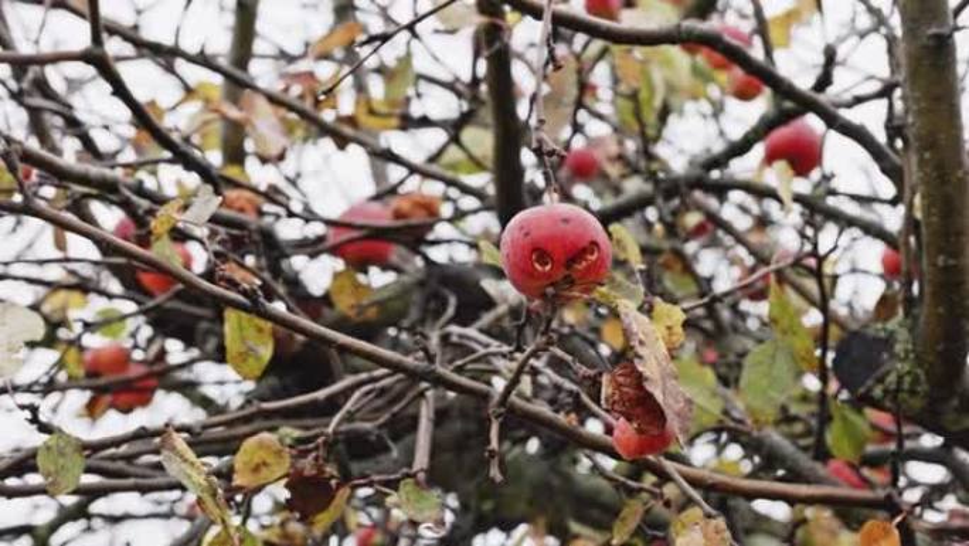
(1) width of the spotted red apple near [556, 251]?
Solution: 0.062 metres
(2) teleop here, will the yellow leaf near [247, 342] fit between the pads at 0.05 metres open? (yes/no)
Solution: yes
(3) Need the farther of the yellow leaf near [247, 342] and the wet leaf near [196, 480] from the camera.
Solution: the yellow leaf
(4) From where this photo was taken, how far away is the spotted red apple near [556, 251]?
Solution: 1.086 metres
